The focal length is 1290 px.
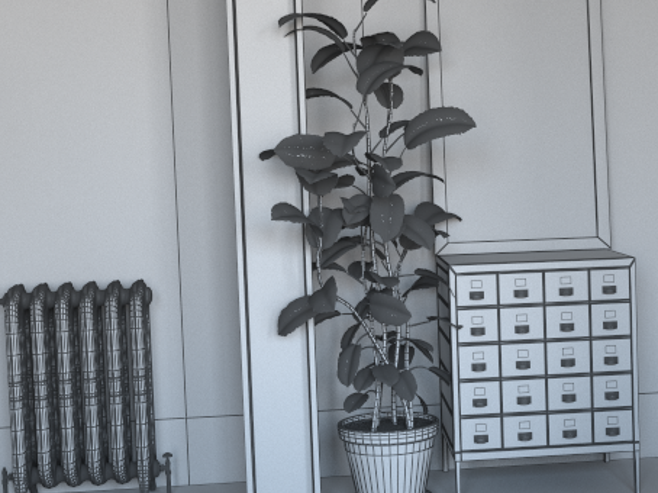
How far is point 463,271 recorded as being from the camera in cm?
532

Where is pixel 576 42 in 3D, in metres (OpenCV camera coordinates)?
(1.14, -0.95, 5.87)

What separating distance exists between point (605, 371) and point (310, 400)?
4.07 ft

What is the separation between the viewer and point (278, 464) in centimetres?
540

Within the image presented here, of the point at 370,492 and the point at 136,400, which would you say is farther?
the point at 136,400

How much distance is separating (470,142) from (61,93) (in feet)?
6.05

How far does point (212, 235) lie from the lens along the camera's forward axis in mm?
5985

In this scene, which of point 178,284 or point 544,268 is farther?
point 178,284

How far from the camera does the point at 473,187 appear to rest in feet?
19.2

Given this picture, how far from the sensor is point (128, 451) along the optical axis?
230 inches

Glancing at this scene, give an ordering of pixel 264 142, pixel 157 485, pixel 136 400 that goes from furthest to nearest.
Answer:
1. pixel 157 485
2. pixel 136 400
3. pixel 264 142

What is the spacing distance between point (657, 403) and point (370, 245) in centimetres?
171

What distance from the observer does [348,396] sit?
547 cm

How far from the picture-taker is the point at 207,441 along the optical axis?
19.8ft

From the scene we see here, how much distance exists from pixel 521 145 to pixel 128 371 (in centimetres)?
204

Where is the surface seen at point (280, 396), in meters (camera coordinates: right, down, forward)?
(-0.20, 0.62, 5.38)

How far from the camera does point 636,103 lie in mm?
5945

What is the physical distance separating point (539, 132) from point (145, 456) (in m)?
2.27

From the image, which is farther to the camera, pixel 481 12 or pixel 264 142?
pixel 481 12

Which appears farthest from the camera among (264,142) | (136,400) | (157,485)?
(157,485)

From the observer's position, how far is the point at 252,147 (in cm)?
532

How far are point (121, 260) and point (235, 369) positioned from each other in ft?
2.34

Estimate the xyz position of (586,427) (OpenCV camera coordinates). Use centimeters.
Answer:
(109, 77, 536)
